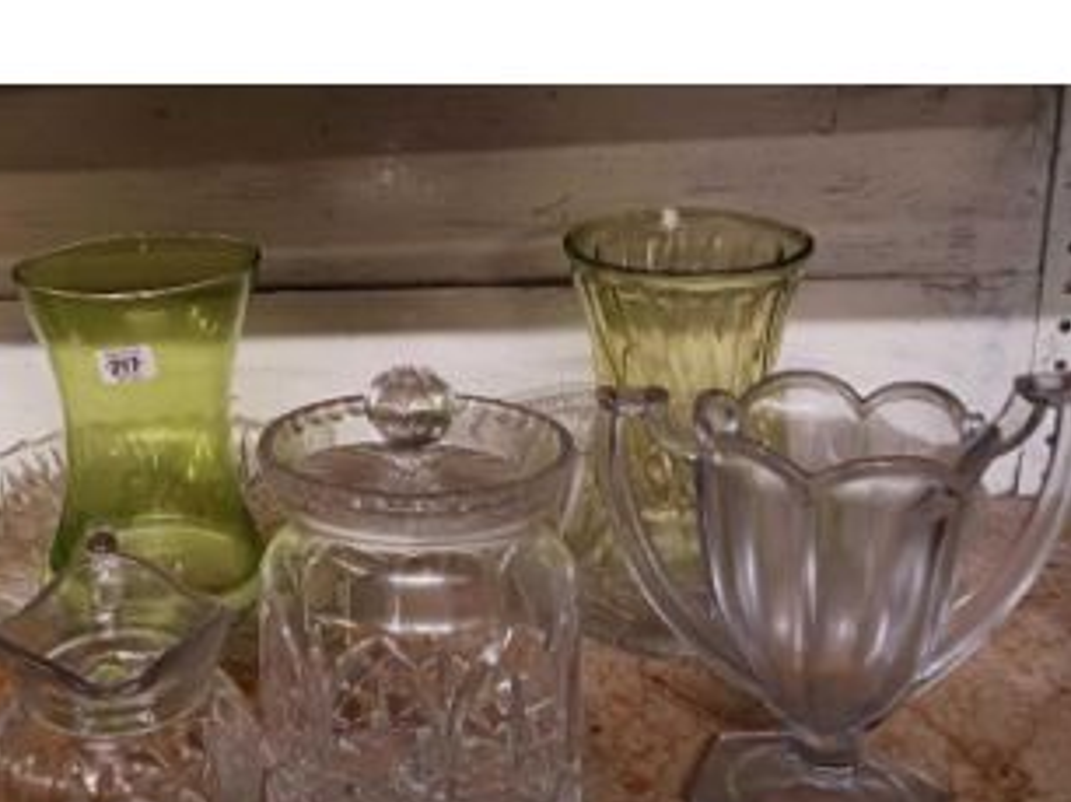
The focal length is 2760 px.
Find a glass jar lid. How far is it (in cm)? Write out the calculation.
Pixel: (418, 460)
Opposite edges: (260, 453), (572, 467)
Size in the image = √((572 - 260)² + (467 - 453)²) = 312 px
Physical size ≈ 13.2 cm
Depth = focal length · physical size / size in the image = 2760 · 13.2 / 312 = 116.8 cm
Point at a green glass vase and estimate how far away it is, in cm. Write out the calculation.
Pixel: (680, 348)
Opposite edges: (614, 639), (705, 211)
Size in the image = √((705 - 614)² + (639 - 211)²) = 438 px
Physical size ≈ 20.2 cm
Depth = focal length · physical size / size in the image = 2760 · 20.2 / 438 = 127.3 cm
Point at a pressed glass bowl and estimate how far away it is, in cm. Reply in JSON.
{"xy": [12, 530], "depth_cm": 136.7}
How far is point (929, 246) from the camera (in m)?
1.362
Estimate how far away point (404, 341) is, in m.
1.399
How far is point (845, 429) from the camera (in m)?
1.229
